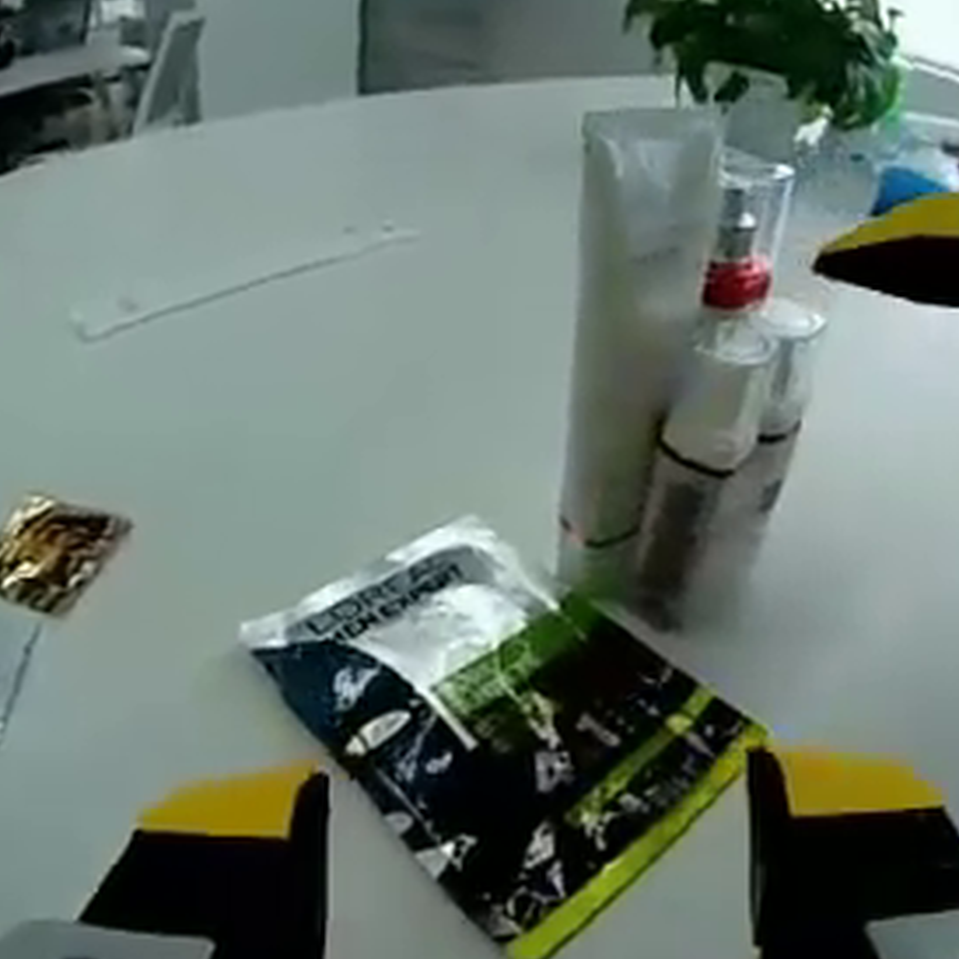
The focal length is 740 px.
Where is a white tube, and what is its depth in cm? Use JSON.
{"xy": [649, 162], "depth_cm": 19.8}
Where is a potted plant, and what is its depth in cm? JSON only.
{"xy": [782, 40], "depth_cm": 82.9}
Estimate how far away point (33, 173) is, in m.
0.767
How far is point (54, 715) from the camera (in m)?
0.214
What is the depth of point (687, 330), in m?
0.236
